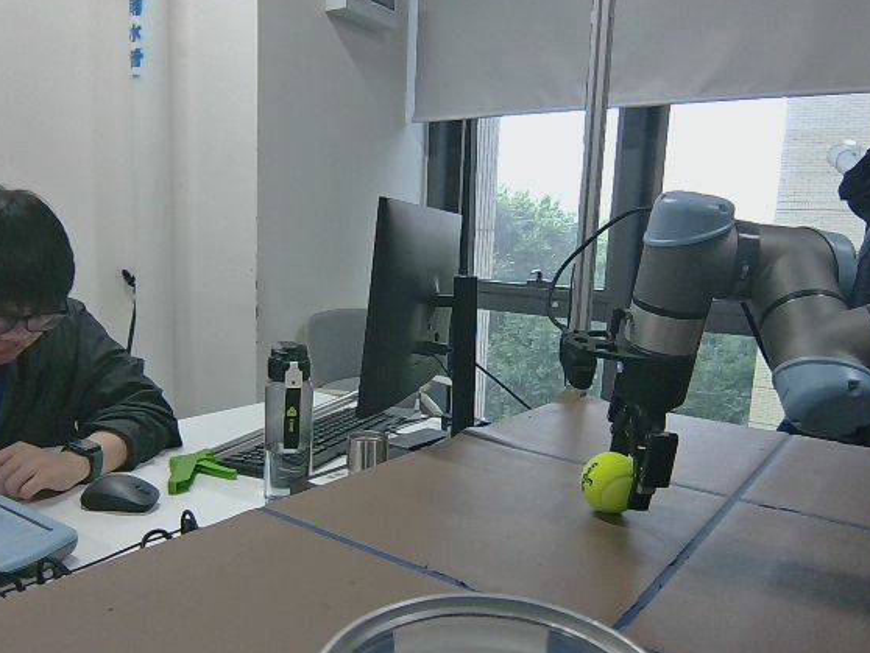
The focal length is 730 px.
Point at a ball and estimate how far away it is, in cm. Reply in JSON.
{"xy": [607, 474], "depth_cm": 78.7}
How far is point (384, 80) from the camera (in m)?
2.747
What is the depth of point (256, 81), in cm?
226.1
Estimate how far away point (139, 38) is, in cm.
231.9
